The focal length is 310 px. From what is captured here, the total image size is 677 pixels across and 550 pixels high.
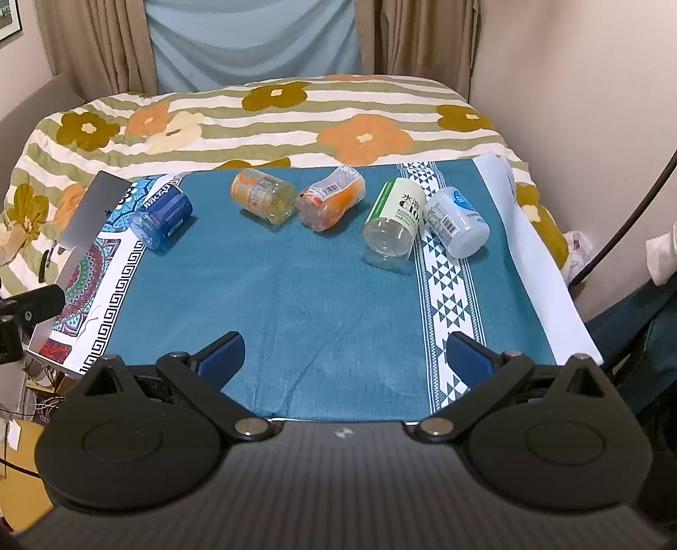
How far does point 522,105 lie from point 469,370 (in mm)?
1157

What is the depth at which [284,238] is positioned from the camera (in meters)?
0.411

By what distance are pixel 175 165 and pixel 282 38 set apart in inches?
36.77

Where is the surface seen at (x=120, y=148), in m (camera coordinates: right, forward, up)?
(-0.876, 0.952, 0.453)

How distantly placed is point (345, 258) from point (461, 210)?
0.500 feet

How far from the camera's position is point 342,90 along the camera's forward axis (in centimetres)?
107.7

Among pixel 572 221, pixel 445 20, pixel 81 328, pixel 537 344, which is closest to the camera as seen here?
pixel 537 344

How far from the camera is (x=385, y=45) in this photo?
1.243m

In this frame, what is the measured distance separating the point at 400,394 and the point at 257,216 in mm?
305

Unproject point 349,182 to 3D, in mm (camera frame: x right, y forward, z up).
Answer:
(8, 401, 105)

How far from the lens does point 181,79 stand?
1349 mm

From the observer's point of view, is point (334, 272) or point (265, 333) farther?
point (334, 272)

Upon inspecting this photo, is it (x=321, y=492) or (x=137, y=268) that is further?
(x=137, y=268)

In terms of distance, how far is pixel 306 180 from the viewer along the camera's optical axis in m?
0.492

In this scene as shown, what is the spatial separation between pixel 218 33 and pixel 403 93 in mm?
999

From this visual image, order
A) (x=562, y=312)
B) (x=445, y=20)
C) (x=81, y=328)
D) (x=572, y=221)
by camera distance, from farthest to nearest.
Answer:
(x=445, y=20) > (x=572, y=221) > (x=81, y=328) > (x=562, y=312)

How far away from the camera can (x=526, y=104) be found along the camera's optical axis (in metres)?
0.870

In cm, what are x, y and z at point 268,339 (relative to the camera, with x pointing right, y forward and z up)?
(-8.1, 32.5, -8.2)

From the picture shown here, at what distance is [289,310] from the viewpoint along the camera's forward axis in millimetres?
347

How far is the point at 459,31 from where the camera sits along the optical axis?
108.2cm

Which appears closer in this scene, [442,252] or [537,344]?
[537,344]

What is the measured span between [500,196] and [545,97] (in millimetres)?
678

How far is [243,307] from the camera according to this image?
13.76 inches
